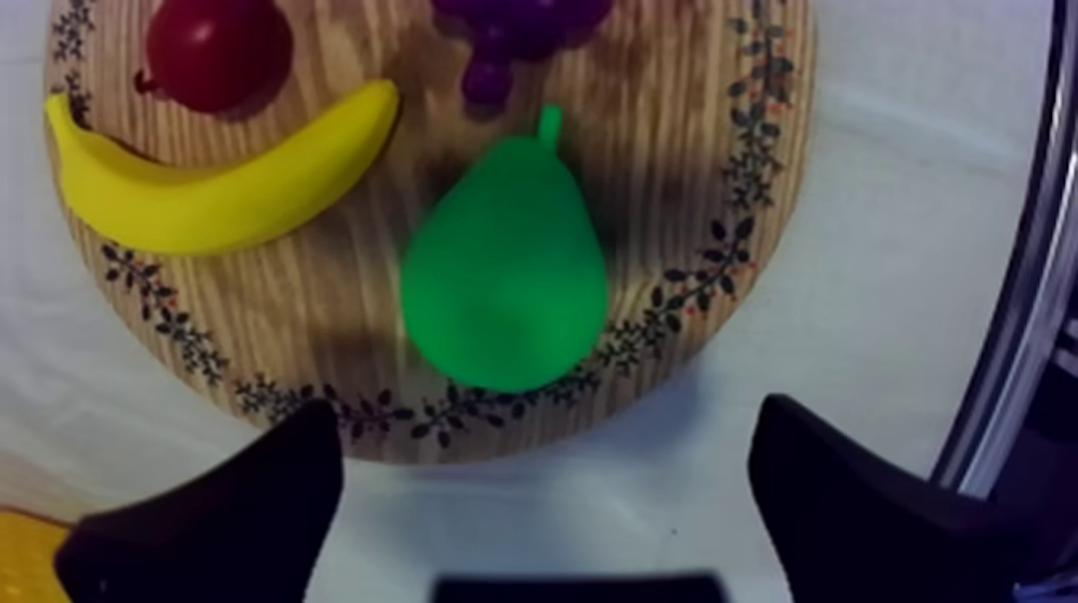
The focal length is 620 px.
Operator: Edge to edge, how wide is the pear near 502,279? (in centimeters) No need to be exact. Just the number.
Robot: 7
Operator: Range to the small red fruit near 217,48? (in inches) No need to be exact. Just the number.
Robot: 7
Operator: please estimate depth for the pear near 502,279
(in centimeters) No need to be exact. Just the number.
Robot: 20
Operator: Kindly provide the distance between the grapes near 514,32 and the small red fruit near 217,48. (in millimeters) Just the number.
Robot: 103
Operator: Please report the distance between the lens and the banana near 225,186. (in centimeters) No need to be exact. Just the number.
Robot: 20
